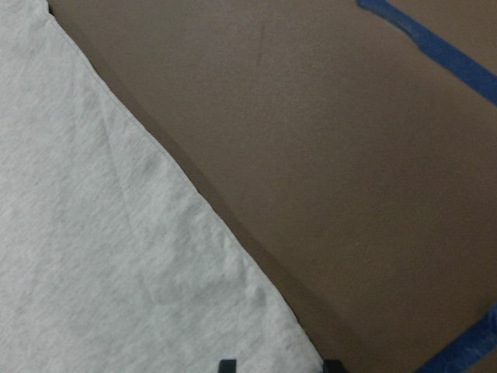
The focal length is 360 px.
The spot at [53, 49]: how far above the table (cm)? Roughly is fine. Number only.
0
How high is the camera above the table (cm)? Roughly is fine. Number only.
17
